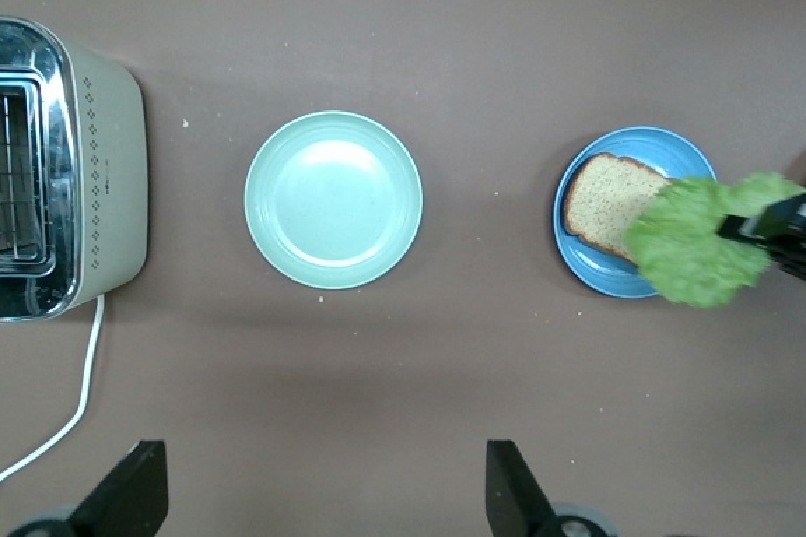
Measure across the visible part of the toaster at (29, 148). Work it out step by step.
Physical size ≈ 24.1 cm
Opposite edges: (29, 21), (29, 319)
Size in the image = 319 - 21 = 298 px
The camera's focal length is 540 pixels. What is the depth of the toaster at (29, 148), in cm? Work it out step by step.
Distance = focal length * physical size / size in the image = 540 * 24.1 / 298 = 43.7 cm
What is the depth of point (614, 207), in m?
0.613
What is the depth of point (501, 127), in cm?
62.6
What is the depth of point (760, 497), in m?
0.695
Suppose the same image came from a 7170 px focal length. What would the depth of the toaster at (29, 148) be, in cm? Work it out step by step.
Distance = focal length * physical size / size in the image = 7170 * 24.1 / 298 = 579.9 cm
